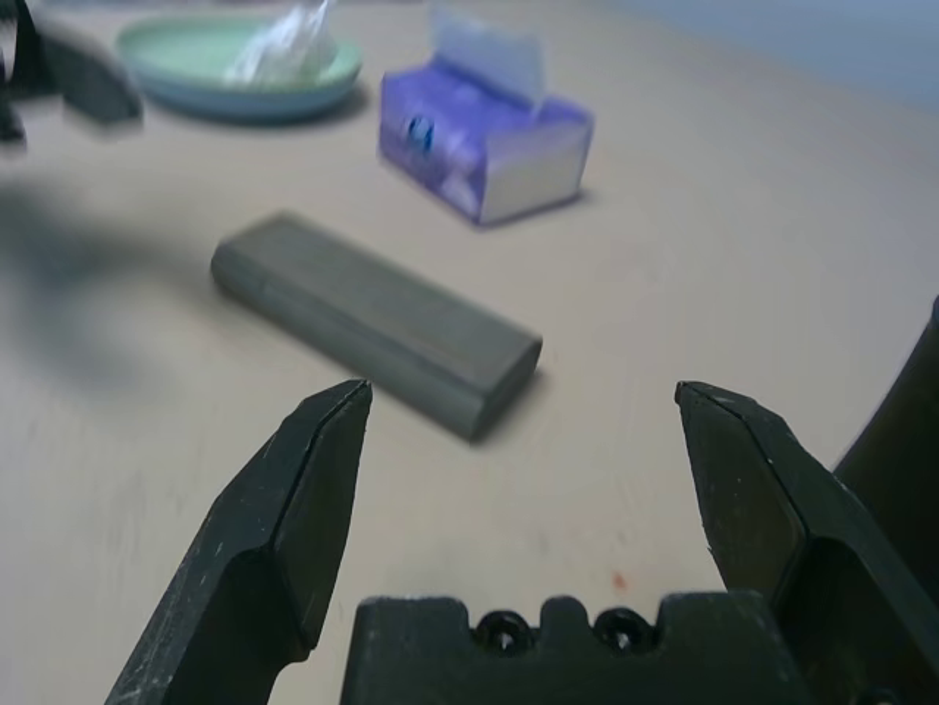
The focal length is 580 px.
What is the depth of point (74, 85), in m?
0.24
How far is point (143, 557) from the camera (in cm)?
18.0
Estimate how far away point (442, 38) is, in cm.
39.0
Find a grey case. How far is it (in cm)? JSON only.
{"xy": [429, 345], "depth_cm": 23.8}
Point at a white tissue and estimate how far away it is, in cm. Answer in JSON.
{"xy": [503, 59], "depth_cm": 35.2}
